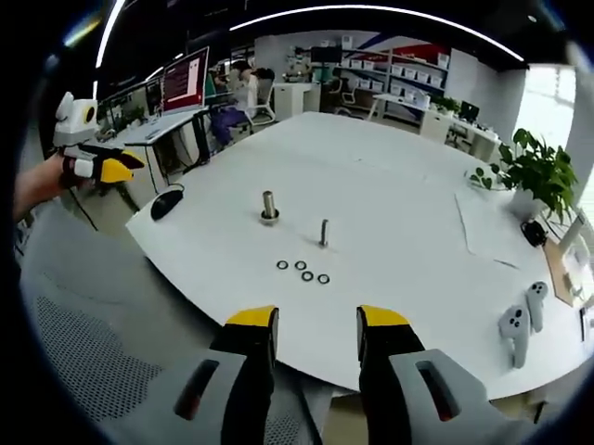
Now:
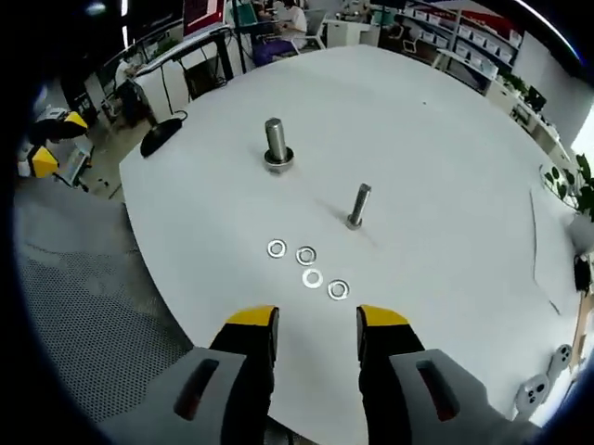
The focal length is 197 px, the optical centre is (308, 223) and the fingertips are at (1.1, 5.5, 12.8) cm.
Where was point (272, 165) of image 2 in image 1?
[266, 220]
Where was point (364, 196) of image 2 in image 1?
[325, 226]
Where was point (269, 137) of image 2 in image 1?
[265, 203]
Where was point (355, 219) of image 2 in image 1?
[323, 242]
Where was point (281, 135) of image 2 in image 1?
[272, 201]
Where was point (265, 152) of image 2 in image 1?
[261, 212]
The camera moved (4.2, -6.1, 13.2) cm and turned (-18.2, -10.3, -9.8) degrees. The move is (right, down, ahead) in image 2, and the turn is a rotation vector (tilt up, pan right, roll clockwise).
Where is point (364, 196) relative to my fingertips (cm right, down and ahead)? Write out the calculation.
In image 1: (325, 226)
Lens distortion: small
Without the rotation = (325, 226) rotated by (18.2, 10.3, 9.8) degrees = (368, 167)
Shift in y = 167 - 196 = -29 px
Pixels from centre = 167 - 223 = -56 px
Depth = (focal length · move down - pixels from centre · move ahead) / shift = (197 · (-6.1) - (-56) · 13.2) / (-29) = (-1201.7 - (-739.2)) / (-29) = -462.5 / (-29) = 15.9 cm
Right of the camera ≈ 4.7 cm
Down from the camera ≈ -2.3 cm
From the fingertips = (right, down, depth) - fingertips = (4.7, -2.3, 15.9) - (1.1, 5.5, 12.8) = (3.6, -7.8, 3.1) cm
Would the fingertips close on that exact spot? no
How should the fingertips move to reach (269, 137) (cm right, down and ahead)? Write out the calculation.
In image 1: (265, 203)
Lens distortion: small
Without the rotation = (265, 203) rotated by (18.2, 10.3, 9.8) degrees = (309, 132)
Shift in x = 309 - 269 = 40 px
Pixels from centre = 309 - 308 = 1 px
Depth = (focal length · move right - pixels from centre · move ahead) / shift = (197 · 4.2 - 1 · 13.2) / 40 = (827.4 - 13.2) / 40 = 814.2 / 40 = 20.4 cm
Right of the camera ≈ -4.4 cm
Down from the camera ≈ -9.7 cm
From the fingertips = (right, down, depth) - fingertips = (-4.4, -9.7, 20.4) - (1.1, 5.5, 12.8) = (-5.5, -15.2, 7.6) cm
Would the fingertips close on that exact spot? no
